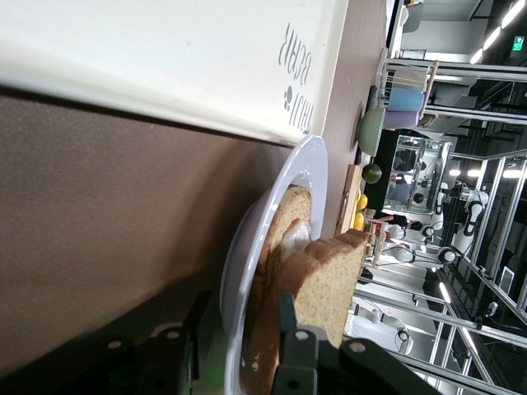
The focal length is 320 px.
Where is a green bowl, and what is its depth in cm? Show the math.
Position in the image: (370, 127)
Opposite edges: (364, 151), (375, 109)
Size in the image = √((375 − 364)² + (151 − 109)²) = 43 px
True size ≈ 11.5 cm
Depth = focal length × true size / size in the image = 320 × 11.5 / 43 = 85.6 cm
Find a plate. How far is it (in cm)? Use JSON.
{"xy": [235, 279], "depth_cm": 17.3}
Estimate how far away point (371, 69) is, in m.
0.862
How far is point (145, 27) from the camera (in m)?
0.105
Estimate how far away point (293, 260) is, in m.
0.194
